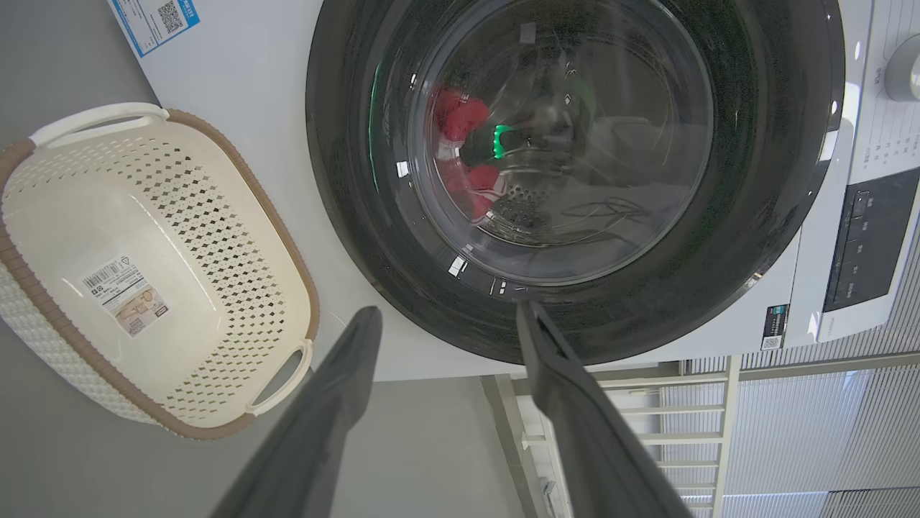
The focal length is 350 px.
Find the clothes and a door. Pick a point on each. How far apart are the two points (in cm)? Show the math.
Clothes: pixel (464, 119), depth ≈ 43.8 cm
Door: pixel (755, 216), depth ≈ 30.3 cm
Gap across the image ≈ 28.8 cm
Depth gap = 43.8 - 30.3 = 13.5 cm
Straight-line distance = √(gap across the image² + depth gap²) = √(28.8² + 13.5²) = 31.8 cm
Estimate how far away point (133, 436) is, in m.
0.348
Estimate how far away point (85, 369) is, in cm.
24.2
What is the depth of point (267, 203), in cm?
40.9
